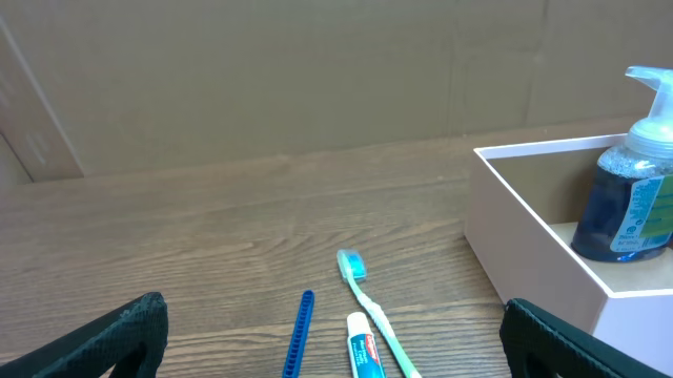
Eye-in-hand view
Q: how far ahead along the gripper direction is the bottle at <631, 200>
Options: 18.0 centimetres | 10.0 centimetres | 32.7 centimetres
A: 18.0 centimetres
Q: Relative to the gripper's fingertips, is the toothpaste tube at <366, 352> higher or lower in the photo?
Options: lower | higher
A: lower
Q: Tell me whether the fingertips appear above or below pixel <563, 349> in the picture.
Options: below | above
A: above
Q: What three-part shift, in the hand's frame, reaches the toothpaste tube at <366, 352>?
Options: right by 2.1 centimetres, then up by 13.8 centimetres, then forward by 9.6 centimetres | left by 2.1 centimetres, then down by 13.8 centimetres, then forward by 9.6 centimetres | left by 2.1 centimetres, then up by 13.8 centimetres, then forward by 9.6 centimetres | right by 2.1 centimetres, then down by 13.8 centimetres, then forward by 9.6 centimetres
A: right by 2.1 centimetres, then down by 13.8 centimetres, then forward by 9.6 centimetres
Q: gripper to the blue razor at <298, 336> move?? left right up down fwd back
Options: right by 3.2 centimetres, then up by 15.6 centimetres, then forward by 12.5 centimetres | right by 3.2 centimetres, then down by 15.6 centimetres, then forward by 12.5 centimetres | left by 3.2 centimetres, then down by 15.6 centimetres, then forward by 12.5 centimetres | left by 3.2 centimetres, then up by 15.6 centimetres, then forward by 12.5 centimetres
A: left by 3.2 centimetres, then down by 15.6 centimetres, then forward by 12.5 centimetres
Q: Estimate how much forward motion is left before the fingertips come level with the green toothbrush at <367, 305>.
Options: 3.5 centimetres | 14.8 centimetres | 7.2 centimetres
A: 14.8 centimetres
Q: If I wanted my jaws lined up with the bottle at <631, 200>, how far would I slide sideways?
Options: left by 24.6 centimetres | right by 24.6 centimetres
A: right by 24.6 centimetres
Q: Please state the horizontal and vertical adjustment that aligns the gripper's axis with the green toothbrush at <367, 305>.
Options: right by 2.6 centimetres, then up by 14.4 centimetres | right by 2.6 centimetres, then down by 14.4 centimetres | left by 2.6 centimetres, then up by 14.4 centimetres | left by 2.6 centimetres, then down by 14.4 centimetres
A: right by 2.6 centimetres, then down by 14.4 centimetres
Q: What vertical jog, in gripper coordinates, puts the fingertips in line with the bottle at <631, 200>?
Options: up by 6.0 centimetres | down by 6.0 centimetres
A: down by 6.0 centimetres
